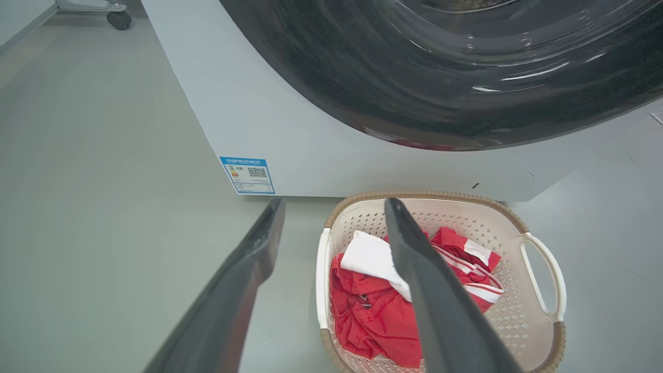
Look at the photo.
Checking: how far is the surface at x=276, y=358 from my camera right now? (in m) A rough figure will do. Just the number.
0.39

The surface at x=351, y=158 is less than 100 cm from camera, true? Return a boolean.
True

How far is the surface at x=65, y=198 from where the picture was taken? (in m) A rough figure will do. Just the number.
0.48

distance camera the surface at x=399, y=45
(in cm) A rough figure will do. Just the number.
24

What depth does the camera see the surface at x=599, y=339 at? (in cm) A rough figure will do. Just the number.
46

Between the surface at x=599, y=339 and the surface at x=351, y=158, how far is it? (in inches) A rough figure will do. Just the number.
24

